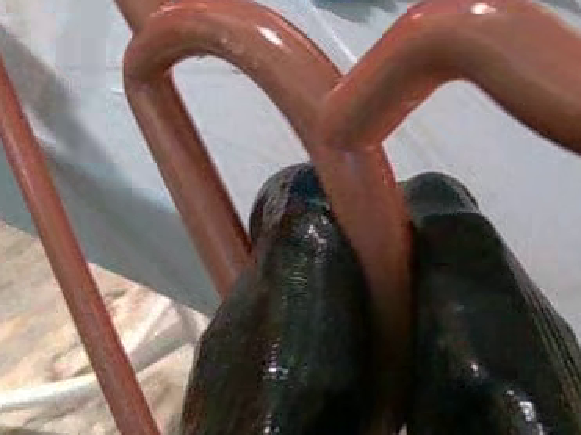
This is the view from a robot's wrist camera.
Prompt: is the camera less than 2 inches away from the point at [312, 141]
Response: No

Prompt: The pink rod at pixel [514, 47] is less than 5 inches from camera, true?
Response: Yes

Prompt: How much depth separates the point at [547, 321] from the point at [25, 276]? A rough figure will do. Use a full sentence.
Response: Subtracting the depth of the point at [547, 321] from that of the point at [25, 276] gives 37 inches.

